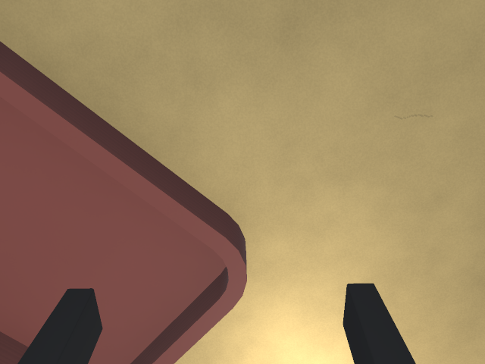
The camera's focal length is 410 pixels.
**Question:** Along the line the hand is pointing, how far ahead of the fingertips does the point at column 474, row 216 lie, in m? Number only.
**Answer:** 0.066

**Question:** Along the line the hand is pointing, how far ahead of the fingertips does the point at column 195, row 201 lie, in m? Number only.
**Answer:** 0.054

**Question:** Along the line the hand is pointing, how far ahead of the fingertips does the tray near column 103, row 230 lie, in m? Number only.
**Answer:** 0.061

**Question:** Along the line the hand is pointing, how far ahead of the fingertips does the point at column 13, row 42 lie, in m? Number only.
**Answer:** 0.067

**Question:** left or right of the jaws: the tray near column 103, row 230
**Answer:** left

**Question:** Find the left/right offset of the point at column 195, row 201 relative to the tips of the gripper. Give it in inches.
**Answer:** left: 0.5

